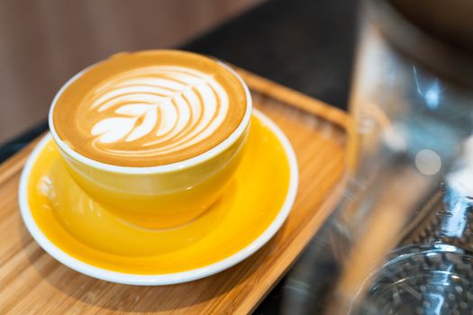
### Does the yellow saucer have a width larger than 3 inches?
Yes.

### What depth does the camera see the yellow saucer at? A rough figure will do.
17 inches.

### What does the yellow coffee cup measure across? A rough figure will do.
4 inches.

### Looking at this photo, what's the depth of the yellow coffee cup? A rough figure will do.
15 inches.

